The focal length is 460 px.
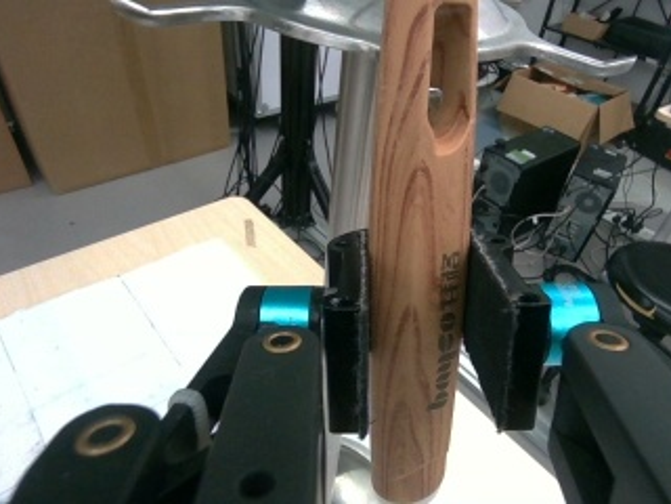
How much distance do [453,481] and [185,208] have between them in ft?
5.049

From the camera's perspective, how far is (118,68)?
1.644 meters

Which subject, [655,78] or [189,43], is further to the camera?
[655,78]

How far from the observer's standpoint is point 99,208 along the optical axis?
169.9 cm

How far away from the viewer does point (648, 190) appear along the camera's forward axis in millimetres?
2096

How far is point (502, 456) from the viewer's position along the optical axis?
42.8 centimetres

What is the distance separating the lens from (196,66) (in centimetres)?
181.2

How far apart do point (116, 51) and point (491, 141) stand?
5.664 feet

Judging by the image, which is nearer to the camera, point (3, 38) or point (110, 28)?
point (3, 38)

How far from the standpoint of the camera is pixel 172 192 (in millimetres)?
1818

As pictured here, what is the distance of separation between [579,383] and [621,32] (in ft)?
9.660

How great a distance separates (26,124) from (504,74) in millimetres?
2527

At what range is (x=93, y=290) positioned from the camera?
553 mm

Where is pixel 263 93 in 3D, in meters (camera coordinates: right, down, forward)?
(-0.309, -0.686, 1.999)

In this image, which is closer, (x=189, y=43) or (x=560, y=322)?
(x=560, y=322)

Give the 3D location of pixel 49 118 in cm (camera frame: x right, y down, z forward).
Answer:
(-96.0, -44.9, 160.2)

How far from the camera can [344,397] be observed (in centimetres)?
7.8

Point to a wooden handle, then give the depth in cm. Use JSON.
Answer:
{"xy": [424, 211], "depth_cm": 8.5}
